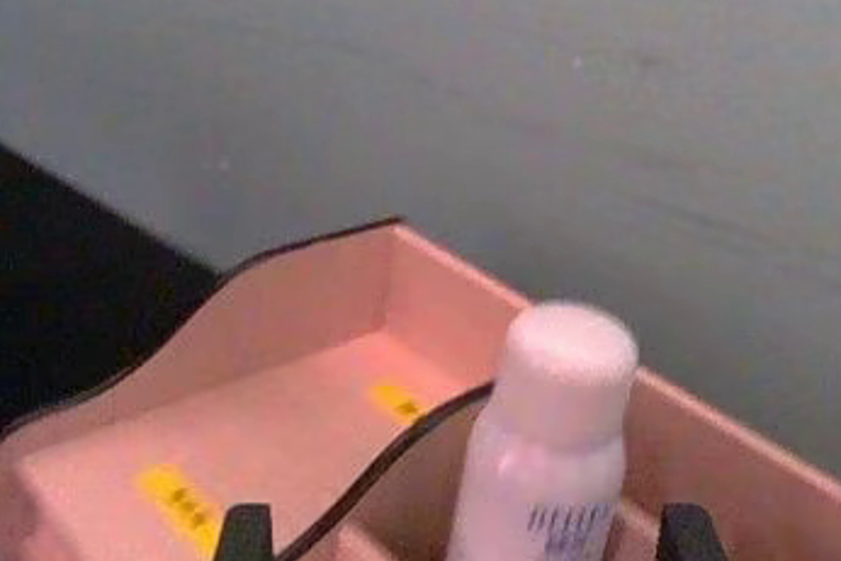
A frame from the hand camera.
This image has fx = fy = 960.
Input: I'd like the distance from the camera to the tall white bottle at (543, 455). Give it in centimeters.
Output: I'd estimate 24.9cm.
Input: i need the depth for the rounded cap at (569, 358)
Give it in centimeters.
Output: 24.0cm from the camera.
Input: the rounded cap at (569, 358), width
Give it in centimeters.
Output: I'd put it at 3.3cm.
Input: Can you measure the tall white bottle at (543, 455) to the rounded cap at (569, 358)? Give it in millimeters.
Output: It's about 28mm.
